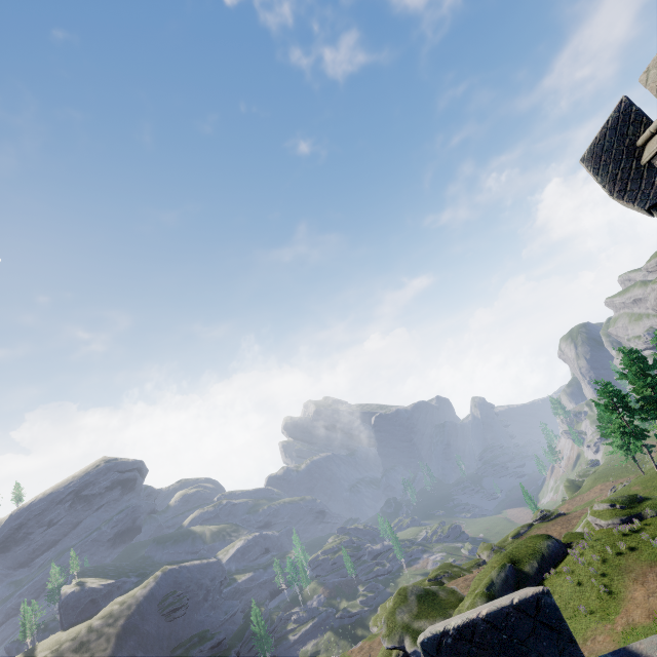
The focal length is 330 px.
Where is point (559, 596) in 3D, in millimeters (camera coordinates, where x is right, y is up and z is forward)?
(19170, -22230, 27203)

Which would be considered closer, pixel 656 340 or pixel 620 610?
pixel 620 610

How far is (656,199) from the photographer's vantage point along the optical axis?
264 inches

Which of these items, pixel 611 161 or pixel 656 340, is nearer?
pixel 611 161

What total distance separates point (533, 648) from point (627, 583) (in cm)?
3402

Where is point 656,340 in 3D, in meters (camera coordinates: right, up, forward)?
(42.06, -1.51, 42.12)

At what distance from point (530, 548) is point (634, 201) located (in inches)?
1485

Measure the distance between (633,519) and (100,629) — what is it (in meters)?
106

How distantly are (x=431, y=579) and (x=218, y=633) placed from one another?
60.5 metres

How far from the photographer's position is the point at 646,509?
29406mm

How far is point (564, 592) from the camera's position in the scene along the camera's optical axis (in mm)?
27484

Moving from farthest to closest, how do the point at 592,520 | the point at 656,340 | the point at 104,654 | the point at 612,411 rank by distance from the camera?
the point at 104,654
the point at 656,340
the point at 612,411
the point at 592,520

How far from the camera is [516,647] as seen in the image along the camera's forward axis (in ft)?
9.95

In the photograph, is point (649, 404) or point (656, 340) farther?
point (656, 340)

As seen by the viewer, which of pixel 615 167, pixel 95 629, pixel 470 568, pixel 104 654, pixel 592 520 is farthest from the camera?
pixel 95 629

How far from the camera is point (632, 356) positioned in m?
35.0

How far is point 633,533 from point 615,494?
51.8 feet

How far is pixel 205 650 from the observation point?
75438mm

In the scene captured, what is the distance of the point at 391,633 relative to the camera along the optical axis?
32.2 meters

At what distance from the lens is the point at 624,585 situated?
24.7 m

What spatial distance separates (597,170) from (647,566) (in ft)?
109

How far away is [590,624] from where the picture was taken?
936 inches

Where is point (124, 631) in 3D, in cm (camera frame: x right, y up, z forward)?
(-4726, -7035, 7619)
